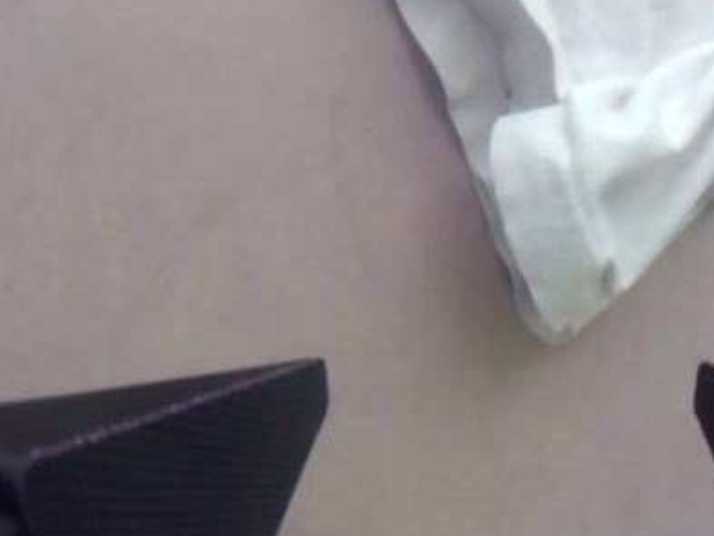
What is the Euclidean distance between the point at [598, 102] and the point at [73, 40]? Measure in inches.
5.2 inches
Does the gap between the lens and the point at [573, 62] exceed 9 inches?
no
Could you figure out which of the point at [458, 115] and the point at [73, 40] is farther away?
the point at [458, 115]
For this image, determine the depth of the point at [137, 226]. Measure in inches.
5.8 inches
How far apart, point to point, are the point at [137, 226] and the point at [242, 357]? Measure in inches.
1.7 inches
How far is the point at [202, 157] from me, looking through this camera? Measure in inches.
5.9 inches
